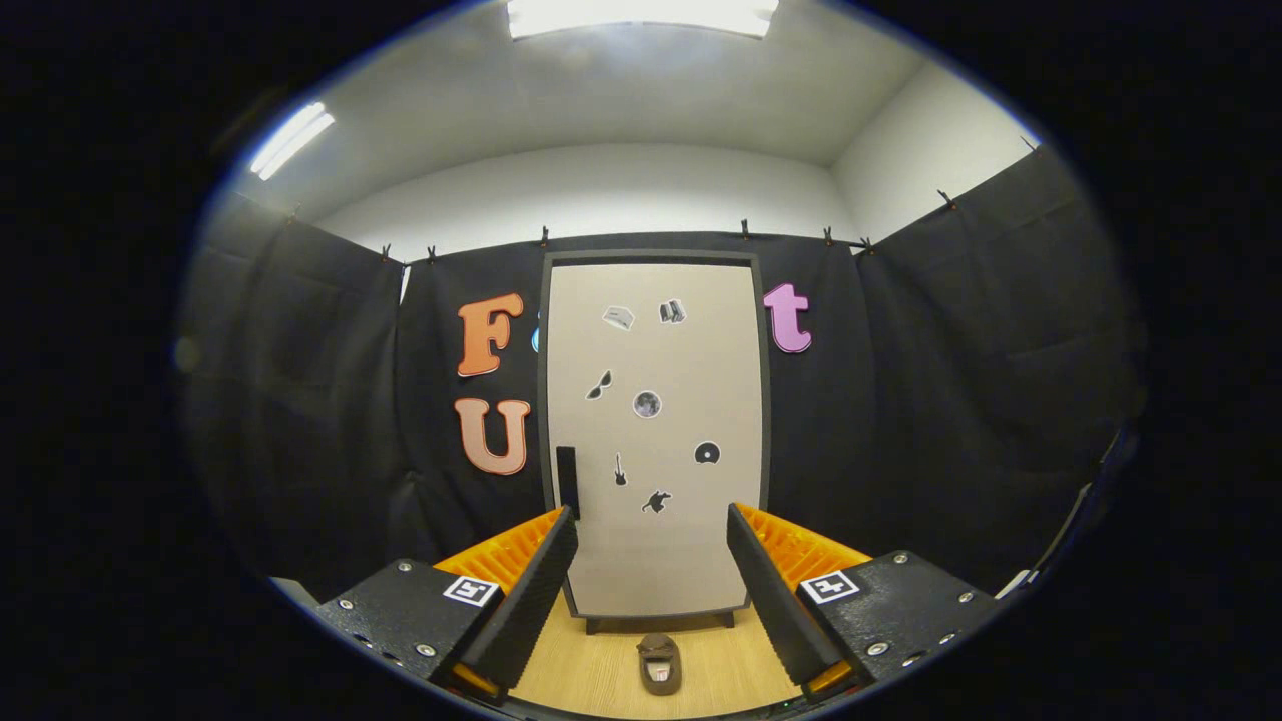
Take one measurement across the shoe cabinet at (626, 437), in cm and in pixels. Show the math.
Physical size ≈ 34.5 cm
Endpoints: (548, 439), (769, 434)
Apparent size = sqrt((769 - 548)^2 + (439 - 434)^2) = 221 px
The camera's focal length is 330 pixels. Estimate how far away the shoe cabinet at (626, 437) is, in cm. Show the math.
Depth = focal length * physical size / apparent size = 330 * 34.5 / 221 = 51.5 cm
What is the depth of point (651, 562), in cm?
46.4
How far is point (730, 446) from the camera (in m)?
0.49
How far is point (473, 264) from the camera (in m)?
1.07
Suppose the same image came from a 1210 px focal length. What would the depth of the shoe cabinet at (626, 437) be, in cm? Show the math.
Depth = focal length * physical size / apparent size = 1210 * 34.5 / 221 = 188.9 cm
